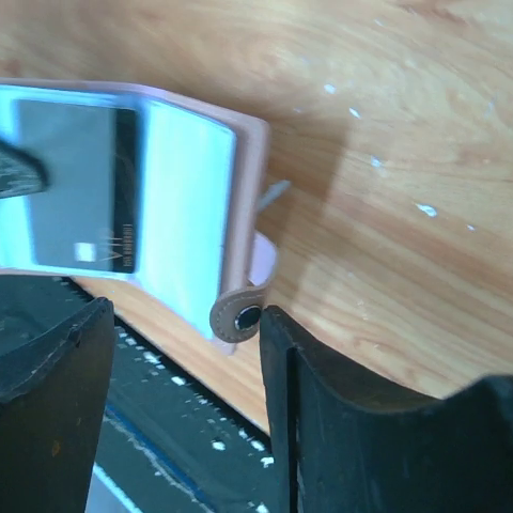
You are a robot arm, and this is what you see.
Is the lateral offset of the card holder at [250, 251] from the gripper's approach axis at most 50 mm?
yes

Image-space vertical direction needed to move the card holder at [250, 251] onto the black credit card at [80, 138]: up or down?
up

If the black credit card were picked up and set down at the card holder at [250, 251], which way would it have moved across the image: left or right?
right

